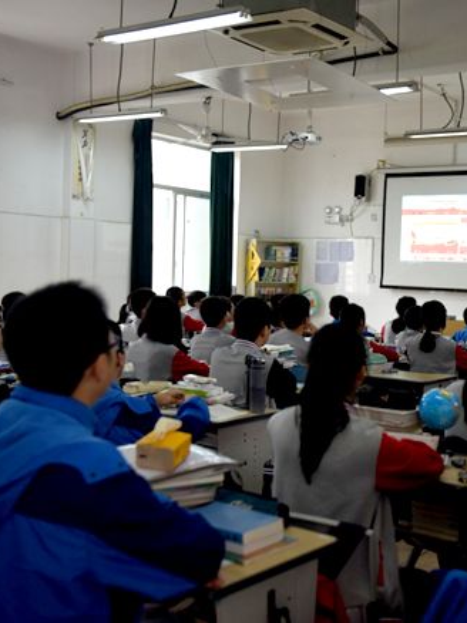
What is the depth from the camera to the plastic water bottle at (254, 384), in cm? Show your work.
Opposite edges: (255, 356), (255, 413)
True size across the view ≈ 28.5 cm
Size in pixels = 413 - 356 = 57 px
Focal length ≈ 820 px
Depth = focal length * true size / size in pixels = 820 * 28.5 / 57 = 410.0 cm
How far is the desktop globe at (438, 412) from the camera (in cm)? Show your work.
Opposite edges: (438, 388), (438, 431)
True size across the view ≈ 16.5 cm
Size in pixels = 431 - 388 = 43 px
Depth = focal length * true size / size in pixels = 820 * 16.5 / 43 = 314.7 cm
